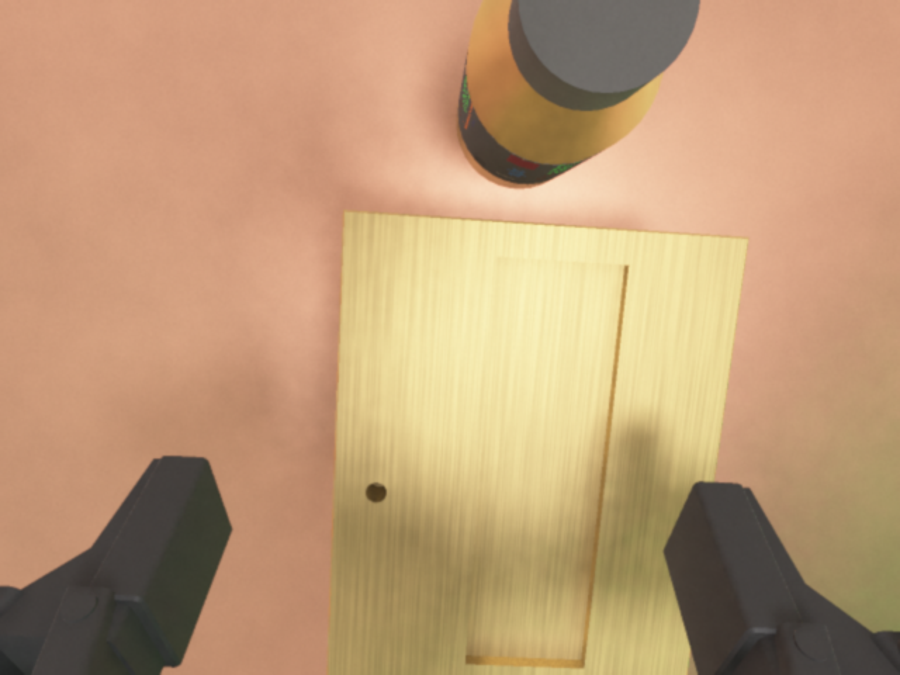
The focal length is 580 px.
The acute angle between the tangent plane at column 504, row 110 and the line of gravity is 23°.
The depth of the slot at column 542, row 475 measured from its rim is 0.003 m.
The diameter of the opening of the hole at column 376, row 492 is 0.005 m.
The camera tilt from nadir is 9°.
